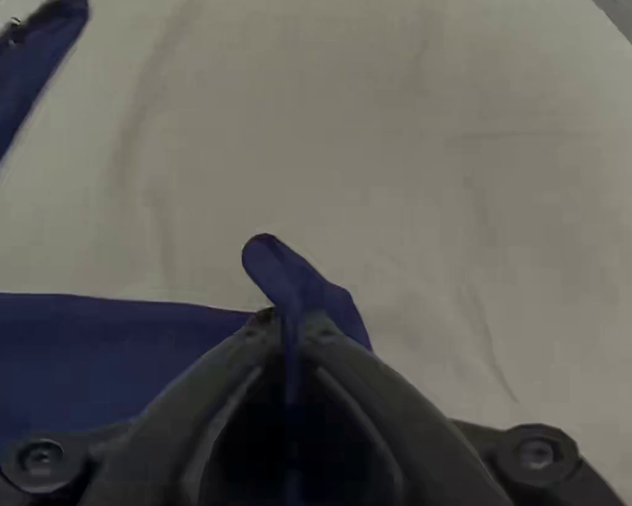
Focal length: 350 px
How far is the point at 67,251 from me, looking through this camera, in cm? Around 14.4 cm.
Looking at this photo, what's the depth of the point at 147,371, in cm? The depth is 11.7 cm.
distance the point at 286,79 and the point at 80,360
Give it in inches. They're about 6.9 in apart.
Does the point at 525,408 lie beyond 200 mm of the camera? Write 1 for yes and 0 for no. 0
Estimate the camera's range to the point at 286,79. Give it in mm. That's 179 mm.
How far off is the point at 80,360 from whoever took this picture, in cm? Somewhere near 11.8 cm.
